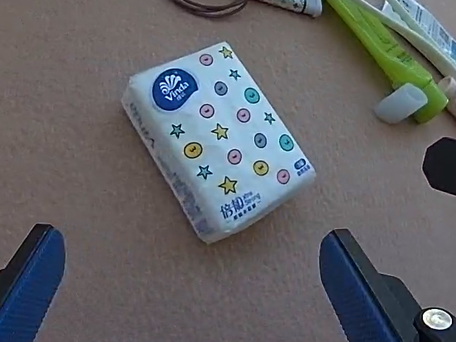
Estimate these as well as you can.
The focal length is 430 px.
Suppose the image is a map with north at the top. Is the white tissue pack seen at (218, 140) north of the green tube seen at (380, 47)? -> no
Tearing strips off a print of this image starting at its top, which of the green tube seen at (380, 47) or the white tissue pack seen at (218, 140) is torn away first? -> the green tube
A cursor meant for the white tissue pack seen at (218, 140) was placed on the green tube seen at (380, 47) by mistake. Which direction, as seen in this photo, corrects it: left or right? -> left
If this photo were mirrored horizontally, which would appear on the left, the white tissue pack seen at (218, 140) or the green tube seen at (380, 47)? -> the green tube
